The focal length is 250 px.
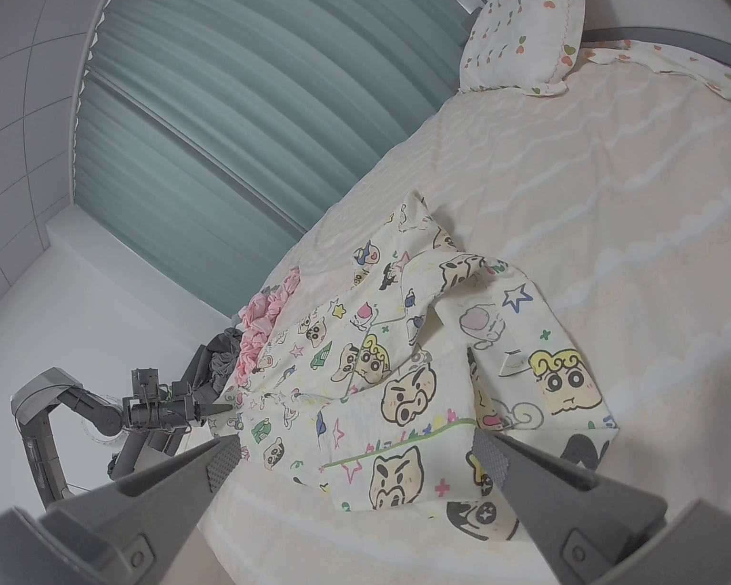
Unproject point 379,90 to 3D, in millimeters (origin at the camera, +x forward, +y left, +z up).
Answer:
(1125, -86, 1085)

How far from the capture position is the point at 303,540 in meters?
0.158

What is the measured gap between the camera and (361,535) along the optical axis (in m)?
0.133

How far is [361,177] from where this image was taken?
146.1cm

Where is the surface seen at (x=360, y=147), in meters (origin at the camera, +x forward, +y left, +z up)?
(1.344, 0.024, 0.849)

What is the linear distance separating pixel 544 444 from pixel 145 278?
310.8 cm

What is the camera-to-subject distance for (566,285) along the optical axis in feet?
0.485

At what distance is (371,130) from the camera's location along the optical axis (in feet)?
4.178

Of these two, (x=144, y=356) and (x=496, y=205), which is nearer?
(x=496, y=205)

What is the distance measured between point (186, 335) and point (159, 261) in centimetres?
84.1

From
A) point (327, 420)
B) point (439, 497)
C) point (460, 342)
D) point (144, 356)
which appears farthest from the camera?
point (144, 356)

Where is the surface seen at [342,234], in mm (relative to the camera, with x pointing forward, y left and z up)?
(735, 68, 175)

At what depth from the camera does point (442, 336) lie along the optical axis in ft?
0.702

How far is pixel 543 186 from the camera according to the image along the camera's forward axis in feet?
0.714

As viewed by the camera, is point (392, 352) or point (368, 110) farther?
point (368, 110)

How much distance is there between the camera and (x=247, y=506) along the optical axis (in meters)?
0.244

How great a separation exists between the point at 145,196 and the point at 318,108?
1649 millimetres

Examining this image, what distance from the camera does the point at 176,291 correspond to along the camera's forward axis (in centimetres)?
223.9

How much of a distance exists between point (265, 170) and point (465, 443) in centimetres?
178.5

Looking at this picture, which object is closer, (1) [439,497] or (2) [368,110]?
(1) [439,497]

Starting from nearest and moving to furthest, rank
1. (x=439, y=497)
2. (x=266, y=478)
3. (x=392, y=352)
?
(x=439, y=497)
(x=392, y=352)
(x=266, y=478)

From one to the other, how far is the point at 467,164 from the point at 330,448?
456mm

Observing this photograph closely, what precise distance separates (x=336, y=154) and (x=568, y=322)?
60.66 inches
